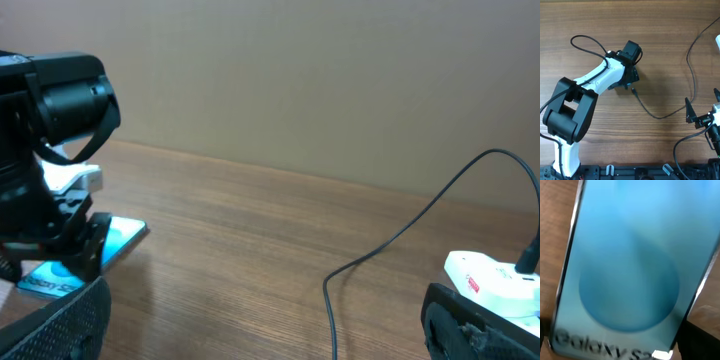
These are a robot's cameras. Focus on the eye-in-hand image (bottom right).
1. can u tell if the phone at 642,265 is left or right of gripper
Right
